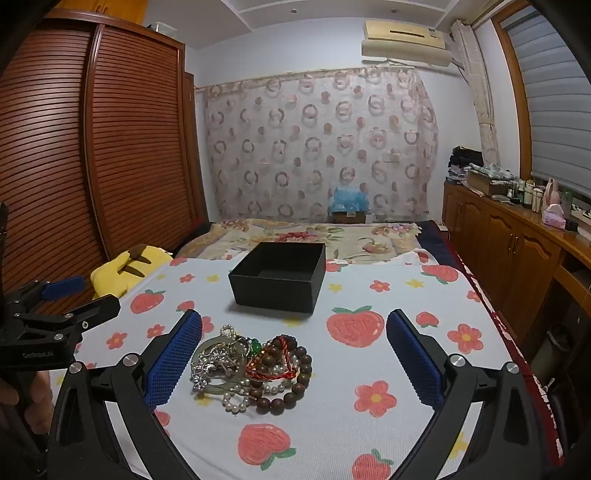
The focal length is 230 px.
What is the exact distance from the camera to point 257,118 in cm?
195.9

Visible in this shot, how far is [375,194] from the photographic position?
2.050 m

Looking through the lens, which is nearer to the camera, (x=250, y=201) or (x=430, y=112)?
(x=430, y=112)

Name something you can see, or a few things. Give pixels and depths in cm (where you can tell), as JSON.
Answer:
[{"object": "black box", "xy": [279, 277]}, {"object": "strawberry-print cloth", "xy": [369, 373], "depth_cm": 21.7}]

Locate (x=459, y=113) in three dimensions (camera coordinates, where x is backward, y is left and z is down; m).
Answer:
(-1.480, -1.609, -1.330)

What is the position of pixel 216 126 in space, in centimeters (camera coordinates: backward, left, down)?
(-204.6, 81.9, -129.1)

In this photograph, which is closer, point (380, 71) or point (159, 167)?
point (159, 167)

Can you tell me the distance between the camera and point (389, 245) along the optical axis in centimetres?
117.1

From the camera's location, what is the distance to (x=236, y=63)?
1.746m

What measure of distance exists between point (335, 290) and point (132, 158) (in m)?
1.102

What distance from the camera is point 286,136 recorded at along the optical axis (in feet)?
6.539

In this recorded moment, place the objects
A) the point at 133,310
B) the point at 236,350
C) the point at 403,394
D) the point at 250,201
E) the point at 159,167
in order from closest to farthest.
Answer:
the point at 403,394
the point at 236,350
the point at 133,310
the point at 159,167
the point at 250,201

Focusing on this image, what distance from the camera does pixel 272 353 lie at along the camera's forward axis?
23.5 cm

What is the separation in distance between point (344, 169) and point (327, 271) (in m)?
1.841

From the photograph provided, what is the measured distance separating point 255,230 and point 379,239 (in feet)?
2.569

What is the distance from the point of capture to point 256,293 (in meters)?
0.333

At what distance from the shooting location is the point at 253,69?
175.4cm

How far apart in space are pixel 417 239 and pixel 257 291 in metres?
1.164
